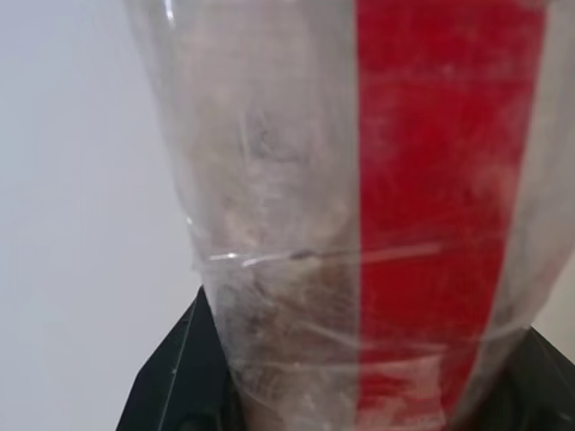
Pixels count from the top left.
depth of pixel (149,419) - 2.4 inches
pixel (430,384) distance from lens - 2.5 inches
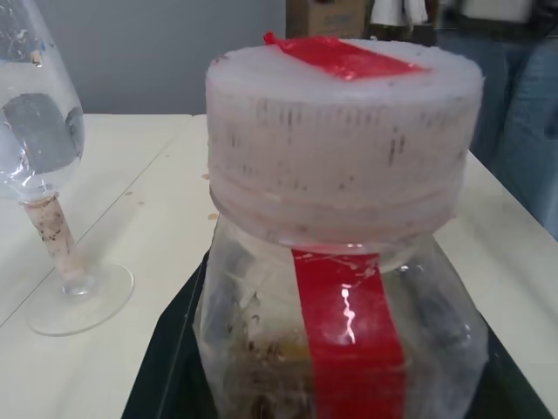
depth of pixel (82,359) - 7.8 inches
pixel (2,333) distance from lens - 8.4 inches
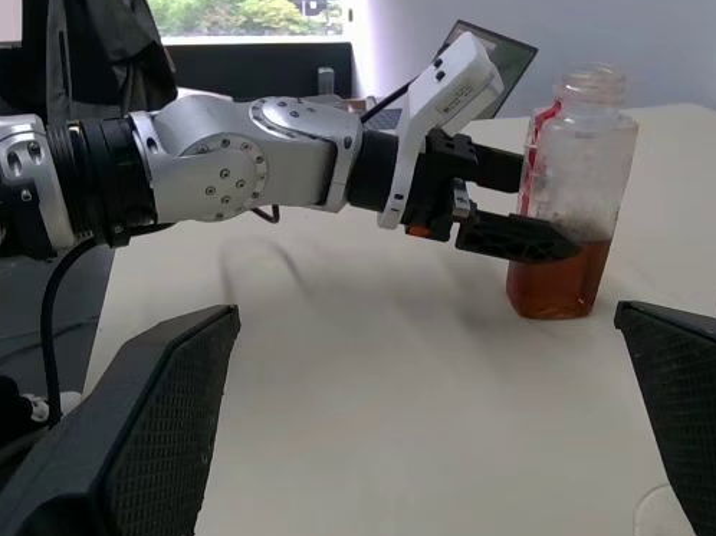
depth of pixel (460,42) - 11.5 inches
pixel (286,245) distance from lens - 17.7 inches
